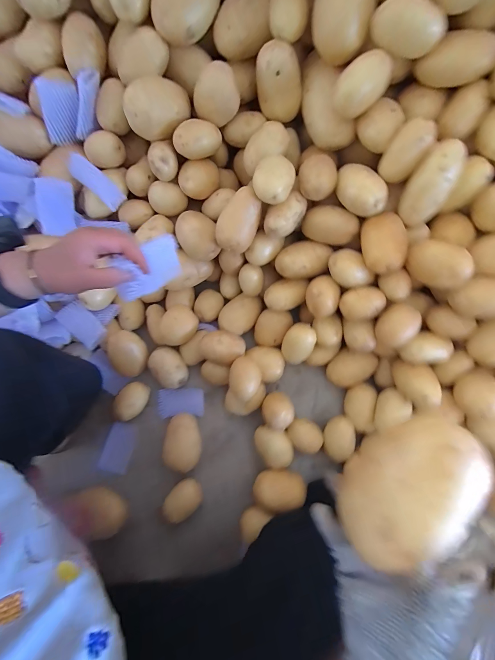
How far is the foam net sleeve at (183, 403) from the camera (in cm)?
66.2
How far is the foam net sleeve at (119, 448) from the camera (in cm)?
64.1
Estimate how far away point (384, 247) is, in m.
0.49
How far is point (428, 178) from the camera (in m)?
0.45
